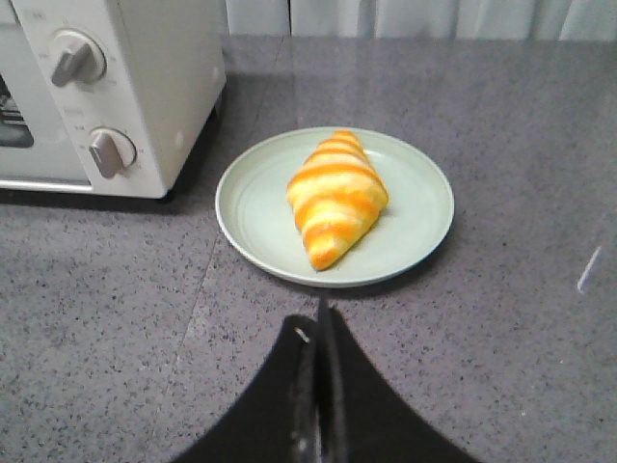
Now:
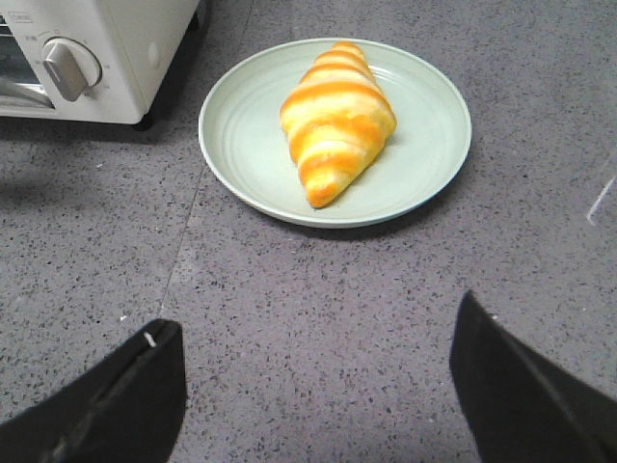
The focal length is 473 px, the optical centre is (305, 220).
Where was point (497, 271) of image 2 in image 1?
[482, 327]
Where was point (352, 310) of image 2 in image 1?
hidden
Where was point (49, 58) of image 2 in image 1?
[95, 144]
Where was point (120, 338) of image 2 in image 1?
[139, 386]
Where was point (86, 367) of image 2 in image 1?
[108, 414]
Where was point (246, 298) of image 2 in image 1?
[254, 350]
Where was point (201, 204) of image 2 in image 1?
[214, 266]
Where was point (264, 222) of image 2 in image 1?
[271, 282]
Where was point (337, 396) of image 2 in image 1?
hidden
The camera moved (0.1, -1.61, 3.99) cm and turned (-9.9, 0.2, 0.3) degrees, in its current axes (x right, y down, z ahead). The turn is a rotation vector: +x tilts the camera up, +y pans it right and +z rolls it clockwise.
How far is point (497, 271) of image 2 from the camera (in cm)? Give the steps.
In image 1: (482, 327)
Lens distortion: small
Without the rotation = (482, 327) rotated by (9.9, -0.2, -0.3) degrees = (476, 243)
Shift in y = 243 - 271 = -28 px
Pixels from centre = 243 - 220 = 23 px
Depth = (focal length * move down - pixels from centre * move ahead) / shift = (473 * (-1.61) - 23 * 3.99) / (-28) = (-761.53 - 91.77) / (-28) = -853.3 / (-28) = 30.5 cm
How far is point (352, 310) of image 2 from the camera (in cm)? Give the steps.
In image 1: hidden, so can't triangulate
Depth: about 28.6 cm
